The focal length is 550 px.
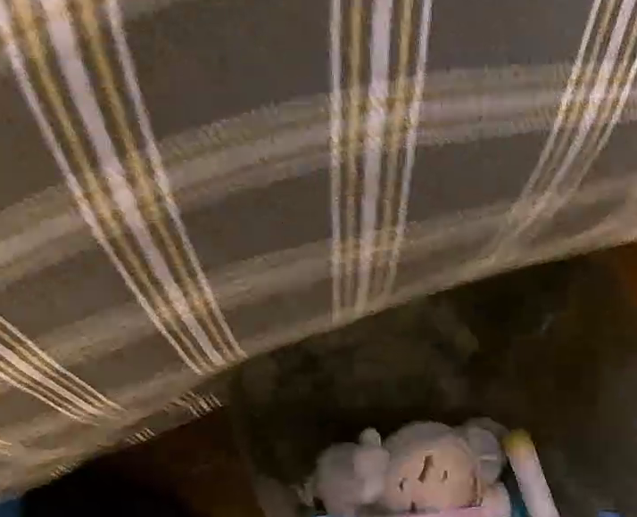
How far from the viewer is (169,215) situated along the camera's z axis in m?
0.09

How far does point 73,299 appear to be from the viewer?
0.324ft

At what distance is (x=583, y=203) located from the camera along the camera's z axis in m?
0.12

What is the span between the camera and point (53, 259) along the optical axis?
8.8 centimetres

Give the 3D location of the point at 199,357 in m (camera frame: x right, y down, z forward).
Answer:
(-0.031, 0.024, 0.139)

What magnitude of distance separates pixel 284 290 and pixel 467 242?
0.04 metres

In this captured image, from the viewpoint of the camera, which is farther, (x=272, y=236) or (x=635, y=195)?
(x=635, y=195)

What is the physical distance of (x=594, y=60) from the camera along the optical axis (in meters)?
0.08

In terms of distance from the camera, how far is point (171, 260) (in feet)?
0.33

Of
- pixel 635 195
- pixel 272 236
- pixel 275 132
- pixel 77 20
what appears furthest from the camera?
pixel 635 195

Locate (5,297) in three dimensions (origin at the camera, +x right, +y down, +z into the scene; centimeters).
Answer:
(-5.8, 0.3, 9.0)

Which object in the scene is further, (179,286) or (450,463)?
(450,463)

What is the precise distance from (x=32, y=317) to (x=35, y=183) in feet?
0.12

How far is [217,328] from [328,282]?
0.03 meters

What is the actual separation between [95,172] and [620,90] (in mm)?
90

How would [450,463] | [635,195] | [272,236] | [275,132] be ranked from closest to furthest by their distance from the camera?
[275,132]
[272,236]
[635,195]
[450,463]

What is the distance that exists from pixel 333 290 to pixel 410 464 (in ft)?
0.74

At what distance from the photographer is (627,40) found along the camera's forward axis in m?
0.08

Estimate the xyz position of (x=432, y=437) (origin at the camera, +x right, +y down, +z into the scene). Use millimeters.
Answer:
(70, 112, 328)

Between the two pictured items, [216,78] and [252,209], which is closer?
[216,78]

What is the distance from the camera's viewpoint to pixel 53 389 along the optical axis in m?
0.13

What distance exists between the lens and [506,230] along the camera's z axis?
0.13m

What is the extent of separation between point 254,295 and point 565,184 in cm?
7.3
